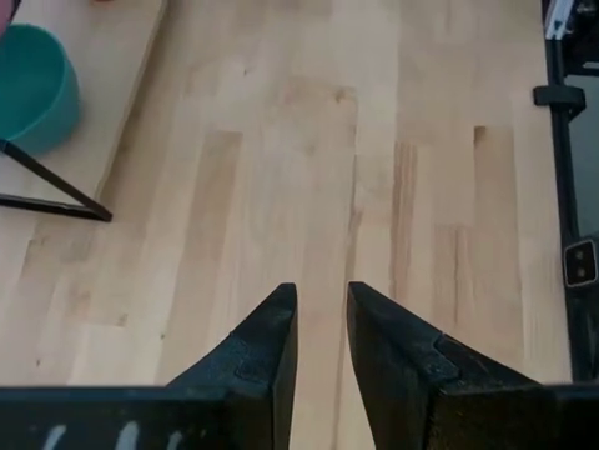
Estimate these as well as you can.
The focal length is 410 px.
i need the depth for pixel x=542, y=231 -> 45.6 centimeters.
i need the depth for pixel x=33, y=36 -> 42.0 centimeters.
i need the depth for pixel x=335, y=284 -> 44.3 centimeters.
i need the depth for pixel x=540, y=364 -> 41.2 centimeters.
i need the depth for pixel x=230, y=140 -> 50.3 centimeters.
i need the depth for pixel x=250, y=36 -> 55.8 centimeters.
